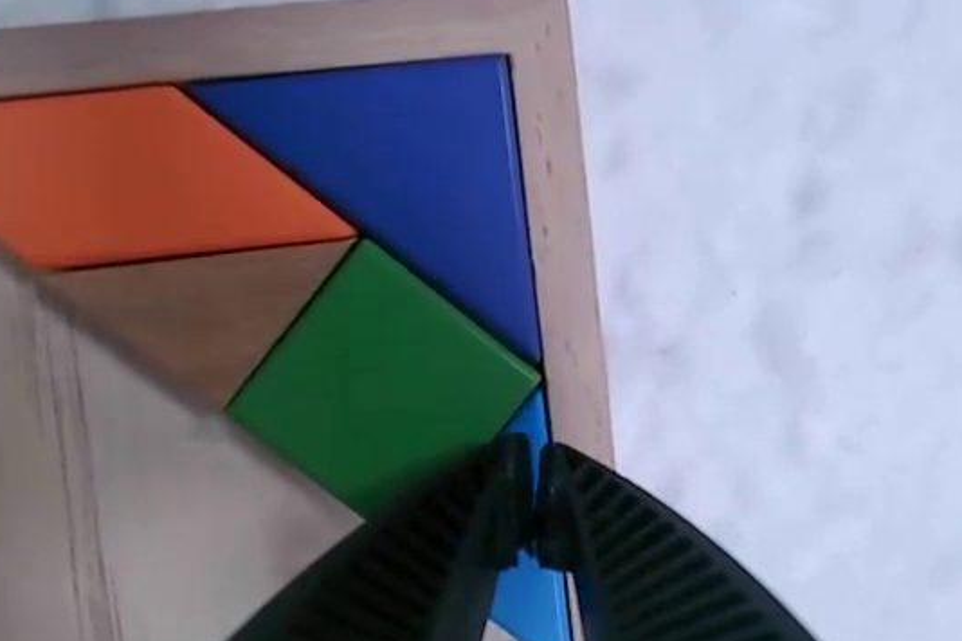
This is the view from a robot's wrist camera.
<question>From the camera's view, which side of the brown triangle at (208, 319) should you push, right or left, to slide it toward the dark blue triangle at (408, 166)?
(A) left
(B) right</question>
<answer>(A) left</answer>
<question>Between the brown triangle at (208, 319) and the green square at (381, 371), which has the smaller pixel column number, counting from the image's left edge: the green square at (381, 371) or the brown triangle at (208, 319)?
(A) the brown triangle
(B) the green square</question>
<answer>(A) the brown triangle</answer>
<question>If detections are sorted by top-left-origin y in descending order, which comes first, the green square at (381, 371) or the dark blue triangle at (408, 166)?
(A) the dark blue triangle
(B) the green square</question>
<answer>(B) the green square</answer>
